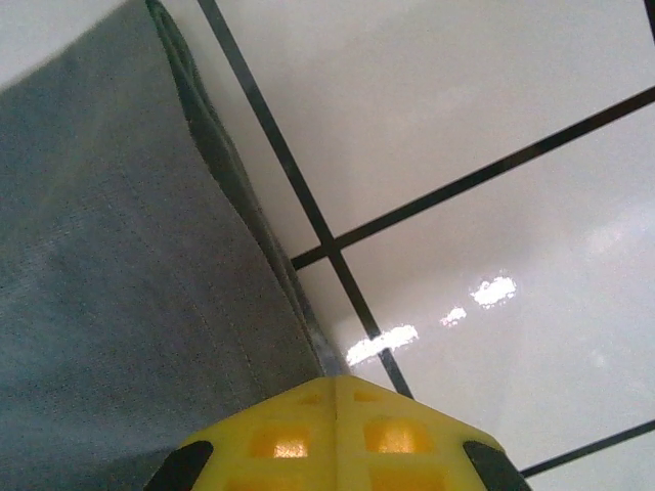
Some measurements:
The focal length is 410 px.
Query: Estimate the distance between the camera and the spot at pixel x=588, y=453. Report lengths in cm. Format: JSON
Result: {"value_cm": 13.5}
Query: Estimate depth: the spot at pixel x=466, y=218. Report lengths in cm. Format: JSON
Result: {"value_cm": 11.4}
Query: Straight-line distance, the spot at pixel x=54, y=408 to the spot at pixel x=444, y=434? Report lengths in cm. Format: JSON
Result: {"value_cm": 12.3}
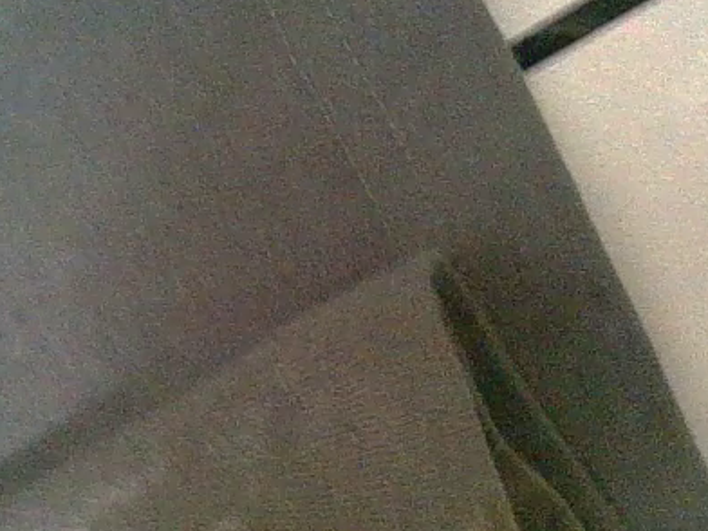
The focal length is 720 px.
Query: Estimate the distance between the camera and the spot at pixel x=60, y=344. Report lengths in cm. Format: JSON
Result: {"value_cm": 10.4}
Query: Estimate depth: the spot at pixel x=353, y=493. Report lengths in cm. Format: JSON
Result: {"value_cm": 8.7}
Query: Straight-line distance, the spot at pixel x=60, y=344 to the spot at pixel x=230, y=313? Report lengths in cm. Format: JSON
Result: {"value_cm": 2.9}
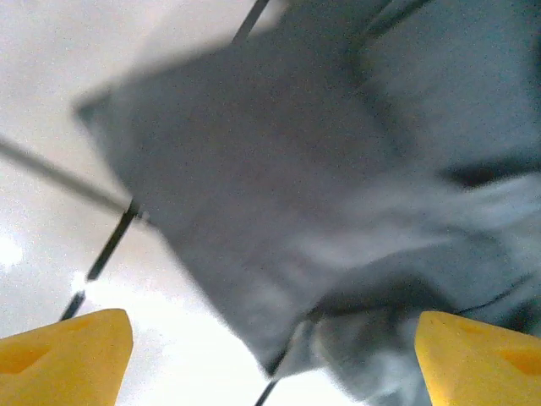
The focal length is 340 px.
Query: Estimate the distance between the camera and the spot at pixel x=93, y=203. Report lengths in cm. Format: JSON
Result: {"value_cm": 12.6}
Query: Estimate depth: the spot at pixel x=22, y=147. Report lengths in cm. Format: JSON
Result: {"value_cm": 11.6}
Query: Straight-line distance, the spot at pixel x=393, y=286 to the spot at pixel x=199, y=113? Report lengths in cm. Format: JSON
Result: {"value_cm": 12.9}
